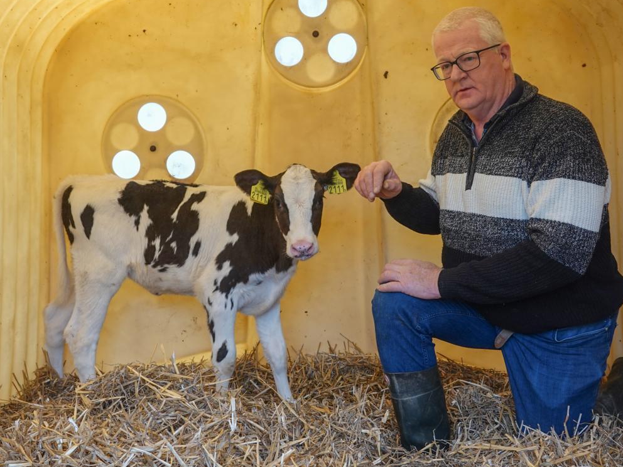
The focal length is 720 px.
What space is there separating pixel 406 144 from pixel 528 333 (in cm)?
234

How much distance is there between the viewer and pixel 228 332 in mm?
4553

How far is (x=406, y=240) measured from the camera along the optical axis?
17.6ft

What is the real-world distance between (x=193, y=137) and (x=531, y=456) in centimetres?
355

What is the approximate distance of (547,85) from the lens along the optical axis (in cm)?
510

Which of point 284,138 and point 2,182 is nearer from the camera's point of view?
point 2,182

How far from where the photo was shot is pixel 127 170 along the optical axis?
552 centimetres

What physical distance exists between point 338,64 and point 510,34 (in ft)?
4.17

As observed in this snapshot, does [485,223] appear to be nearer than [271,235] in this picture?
Yes

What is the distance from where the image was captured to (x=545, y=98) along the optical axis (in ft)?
11.1

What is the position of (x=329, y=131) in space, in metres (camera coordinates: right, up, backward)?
(0.14, 0.78, -5.48)

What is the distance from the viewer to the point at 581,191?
9.72ft

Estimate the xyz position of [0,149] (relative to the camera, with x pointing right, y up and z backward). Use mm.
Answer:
(-2012, 543, -4546)

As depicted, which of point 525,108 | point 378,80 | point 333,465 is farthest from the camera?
point 378,80

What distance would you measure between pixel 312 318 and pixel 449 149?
228cm

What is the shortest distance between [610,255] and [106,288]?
320 centimetres

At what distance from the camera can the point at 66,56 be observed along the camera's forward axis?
5369 millimetres

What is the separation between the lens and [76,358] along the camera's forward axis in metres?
4.73

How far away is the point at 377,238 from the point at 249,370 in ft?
4.52

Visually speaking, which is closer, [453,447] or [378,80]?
[453,447]

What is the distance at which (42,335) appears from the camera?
5.07 m

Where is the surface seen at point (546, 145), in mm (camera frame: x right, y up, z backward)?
(999, 375, -3095)

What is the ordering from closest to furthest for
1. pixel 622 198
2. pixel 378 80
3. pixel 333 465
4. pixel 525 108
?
pixel 333 465 < pixel 525 108 < pixel 622 198 < pixel 378 80
